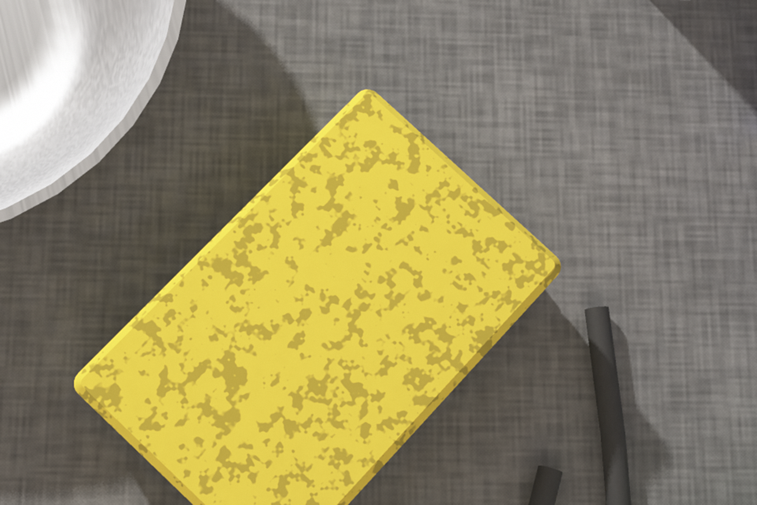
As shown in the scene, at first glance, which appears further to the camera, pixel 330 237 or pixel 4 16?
pixel 4 16

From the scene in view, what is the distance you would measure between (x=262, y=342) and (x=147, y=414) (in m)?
0.033

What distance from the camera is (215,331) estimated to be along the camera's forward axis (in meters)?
0.328

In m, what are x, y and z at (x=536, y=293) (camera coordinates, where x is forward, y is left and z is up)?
(0.338, -0.040, -0.010)

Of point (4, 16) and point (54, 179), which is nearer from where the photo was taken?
point (54, 179)

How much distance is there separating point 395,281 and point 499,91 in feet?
0.248

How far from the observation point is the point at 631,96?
0.382 metres

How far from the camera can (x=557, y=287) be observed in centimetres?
36.8

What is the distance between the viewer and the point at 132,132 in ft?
1.208

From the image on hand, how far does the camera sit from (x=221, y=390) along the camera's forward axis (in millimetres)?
325

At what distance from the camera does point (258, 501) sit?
0.320 metres

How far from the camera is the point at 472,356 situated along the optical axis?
33.2 centimetres

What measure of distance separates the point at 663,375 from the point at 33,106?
0.187m

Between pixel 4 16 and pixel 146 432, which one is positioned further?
pixel 4 16

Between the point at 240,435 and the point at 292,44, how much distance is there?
0.117m

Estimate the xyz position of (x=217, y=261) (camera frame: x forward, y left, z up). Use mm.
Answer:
(332, 40, -2)

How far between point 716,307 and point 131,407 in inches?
6.40

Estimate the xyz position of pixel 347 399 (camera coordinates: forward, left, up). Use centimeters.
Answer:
(32.7, 0.8, -3.6)

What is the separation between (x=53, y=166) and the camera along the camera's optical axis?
342mm

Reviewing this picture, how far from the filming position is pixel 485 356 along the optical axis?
0.363 metres

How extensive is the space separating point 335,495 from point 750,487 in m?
0.118
